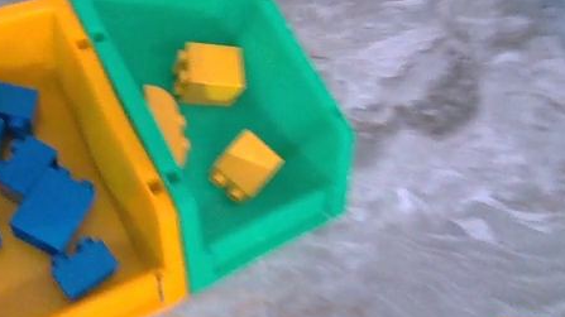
Prompt: Would the right arm have the shorter reach to the blue brick at (82,270), if arms stood at the photo's left and right edges?
Response: No.

Prompt: Splitting the image down the middle, would the right piece hold more or less of the blue brick at (82,270) than the left piece?
Response: Less.

